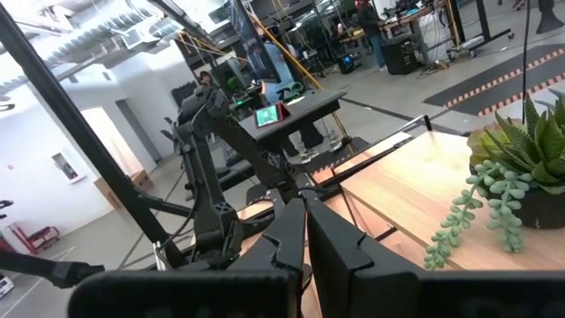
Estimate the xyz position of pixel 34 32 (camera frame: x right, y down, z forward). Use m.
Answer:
(-3.054, -1.608, 3.517)

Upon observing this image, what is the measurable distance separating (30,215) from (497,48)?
7391mm

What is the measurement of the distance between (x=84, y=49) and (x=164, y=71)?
1.37 metres

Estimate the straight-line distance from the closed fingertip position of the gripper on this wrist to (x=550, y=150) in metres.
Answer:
0.22

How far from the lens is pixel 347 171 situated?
0.82 m

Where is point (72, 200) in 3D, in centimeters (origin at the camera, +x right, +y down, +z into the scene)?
(-349.3, 67.3, 476.2)

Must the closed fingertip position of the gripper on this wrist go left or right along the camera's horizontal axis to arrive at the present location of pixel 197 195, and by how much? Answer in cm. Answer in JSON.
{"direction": "left", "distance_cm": 15.1}

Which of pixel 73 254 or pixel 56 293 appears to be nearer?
pixel 56 293

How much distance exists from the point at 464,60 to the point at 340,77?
260.6cm

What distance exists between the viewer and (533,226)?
259 millimetres

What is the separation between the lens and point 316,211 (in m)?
0.09

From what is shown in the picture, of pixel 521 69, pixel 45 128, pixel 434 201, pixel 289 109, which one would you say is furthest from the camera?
pixel 45 128

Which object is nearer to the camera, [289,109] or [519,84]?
[289,109]

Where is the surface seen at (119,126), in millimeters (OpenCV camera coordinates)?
(-2940, -630, 5200)

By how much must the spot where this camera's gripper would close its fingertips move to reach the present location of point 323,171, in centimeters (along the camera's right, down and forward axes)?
(12.9, 1.6, 80.0)

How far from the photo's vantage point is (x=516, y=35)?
3831mm

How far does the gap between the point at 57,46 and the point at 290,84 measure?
3.99 m

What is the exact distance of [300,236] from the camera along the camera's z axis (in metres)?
0.07

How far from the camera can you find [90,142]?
0.66 metres

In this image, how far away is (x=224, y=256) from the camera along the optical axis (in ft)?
1.50

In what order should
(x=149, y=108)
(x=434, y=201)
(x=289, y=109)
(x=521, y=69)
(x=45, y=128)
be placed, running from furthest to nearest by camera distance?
1. (x=149, y=108)
2. (x=45, y=128)
3. (x=521, y=69)
4. (x=289, y=109)
5. (x=434, y=201)

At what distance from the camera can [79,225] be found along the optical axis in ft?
15.94

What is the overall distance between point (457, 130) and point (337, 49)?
3.77 meters

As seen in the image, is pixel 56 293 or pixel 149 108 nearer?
pixel 56 293

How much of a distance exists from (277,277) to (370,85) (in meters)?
5.36

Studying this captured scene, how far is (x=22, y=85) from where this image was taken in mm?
4235

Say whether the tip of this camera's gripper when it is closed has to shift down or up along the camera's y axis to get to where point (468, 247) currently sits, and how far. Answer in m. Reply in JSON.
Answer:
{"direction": "down", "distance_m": 0.066}
